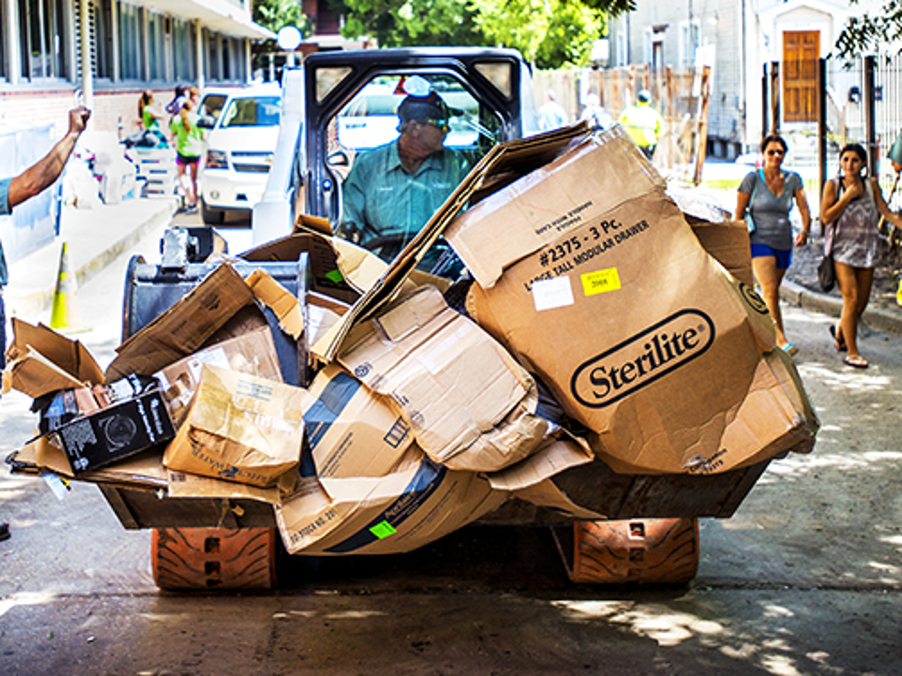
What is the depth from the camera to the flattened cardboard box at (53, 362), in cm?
410.2
